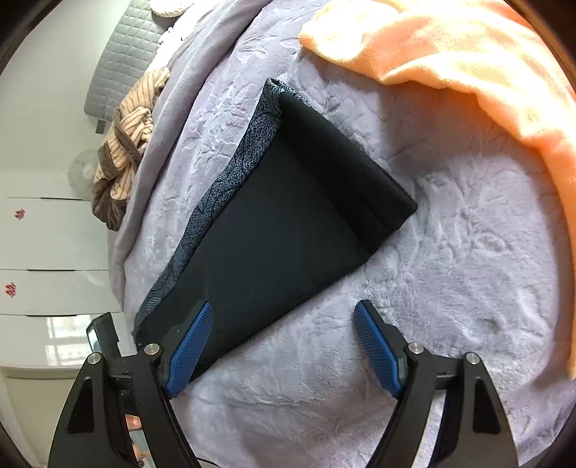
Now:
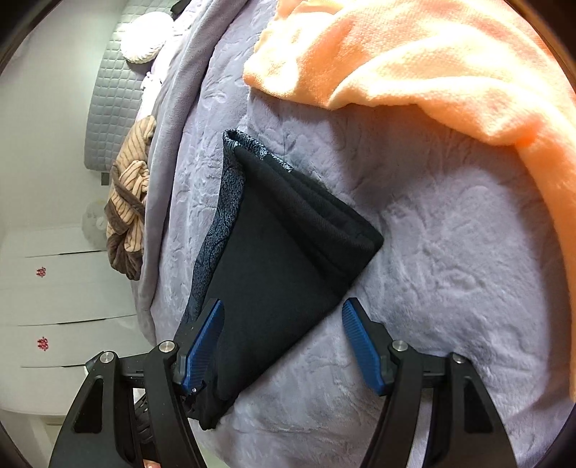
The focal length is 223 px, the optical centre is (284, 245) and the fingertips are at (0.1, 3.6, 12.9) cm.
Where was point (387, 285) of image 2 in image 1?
[422, 242]
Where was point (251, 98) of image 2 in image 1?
[299, 57]
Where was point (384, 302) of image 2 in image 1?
[416, 259]
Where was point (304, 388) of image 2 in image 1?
[305, 353]
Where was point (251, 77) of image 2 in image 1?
[307, 38]
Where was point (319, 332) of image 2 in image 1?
[335, 290]
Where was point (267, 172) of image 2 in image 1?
[312, 121]
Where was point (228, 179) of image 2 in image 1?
[258, 125]
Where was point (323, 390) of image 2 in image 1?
[333, 353]
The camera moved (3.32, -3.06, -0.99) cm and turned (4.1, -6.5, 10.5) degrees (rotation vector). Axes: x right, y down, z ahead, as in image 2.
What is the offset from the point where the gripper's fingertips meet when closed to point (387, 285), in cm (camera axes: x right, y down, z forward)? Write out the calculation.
Same point in image 1: (422, 242)
Lens distortion: too large to triangulate
Estimated depth ≈ 11.1 cm
Right of the camera ≈ 5.6 cm
Down from the camera ≈ 2.2 cm
From the fingertips = (right, down, depth) − fingertips = (5.6, 2.2, 11.1) − (0.1, 3.6, 12.9) = (5.5, -1.4, -1.8) cm
Between the fingers? no
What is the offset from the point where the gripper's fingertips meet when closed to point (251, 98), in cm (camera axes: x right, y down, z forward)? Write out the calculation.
Same point in image 1: (299, 57)
Lens distortion: noticeable, but triangulation still works here
Without the rotation = (299, 57) rotated by (-4.1, 6.5, -10.5) degrees = (291, 80)
Disparity in x = 291 − 251 = 40 px
Pixels from centre = 291 − 284 = 7 px
Depth = (focal length × move right − pixels from centre × move ahead) ÷ disparity = (223 × 3.32 − 7 × (-0.99)) ÷ 40 = (740.36 − (-6.93)) ÷ 40 = 747.29 ÷ 40 = 18.7 cm
Right of the camera ≈ -3.3 cm
Down from the camera ≈ -14.9 cm
From the fingertips = (right, down, depth) − fingertips = (-3.3, -14.9, 18.7) − (0.1, 3.6, 12.9) = (-3.4, -18.5, 5.8) cm
Between the fingers? no
